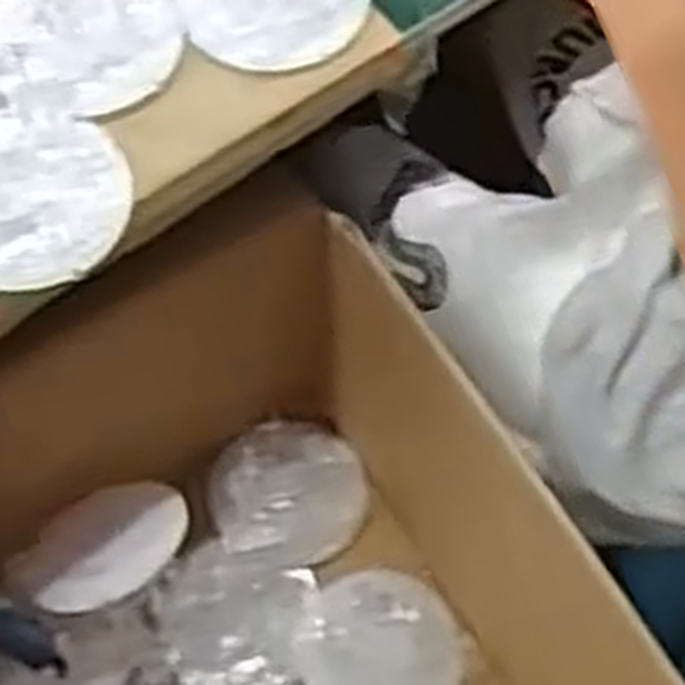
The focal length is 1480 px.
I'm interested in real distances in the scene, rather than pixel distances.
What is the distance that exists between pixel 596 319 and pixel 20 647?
45.5cm

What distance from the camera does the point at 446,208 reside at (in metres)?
1.120

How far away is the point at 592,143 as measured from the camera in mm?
1182

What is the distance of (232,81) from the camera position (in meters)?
0.996

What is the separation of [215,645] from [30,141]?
19.55 inches

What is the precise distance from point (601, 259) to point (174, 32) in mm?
340

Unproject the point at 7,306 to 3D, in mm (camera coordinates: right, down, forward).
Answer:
(-205, -22, 900)

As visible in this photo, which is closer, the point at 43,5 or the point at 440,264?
the point at 43,5

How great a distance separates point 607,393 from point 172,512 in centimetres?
37.2

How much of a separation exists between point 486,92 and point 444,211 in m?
0.163

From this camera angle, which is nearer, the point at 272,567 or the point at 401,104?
the point at 401,104

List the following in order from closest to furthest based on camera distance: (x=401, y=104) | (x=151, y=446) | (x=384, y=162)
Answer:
(x=401, y=104), (x=384, y=162), (x=151, y=446)

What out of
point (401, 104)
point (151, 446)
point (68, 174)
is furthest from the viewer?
point (151, 446)

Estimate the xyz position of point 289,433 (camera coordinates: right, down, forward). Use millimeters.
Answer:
(-46, 79, 1302)

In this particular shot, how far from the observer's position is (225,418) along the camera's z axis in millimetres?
1430

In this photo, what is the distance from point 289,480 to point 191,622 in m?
0.140

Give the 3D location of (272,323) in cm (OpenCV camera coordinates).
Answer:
(-6.6, -1.8, 138.5)

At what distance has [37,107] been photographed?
36.17 inches

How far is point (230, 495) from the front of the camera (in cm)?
124.5

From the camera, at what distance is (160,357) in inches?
54.35

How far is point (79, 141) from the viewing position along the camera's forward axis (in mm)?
936

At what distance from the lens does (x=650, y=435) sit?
99.3 cm

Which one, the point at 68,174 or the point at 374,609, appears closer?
the point at 68,174
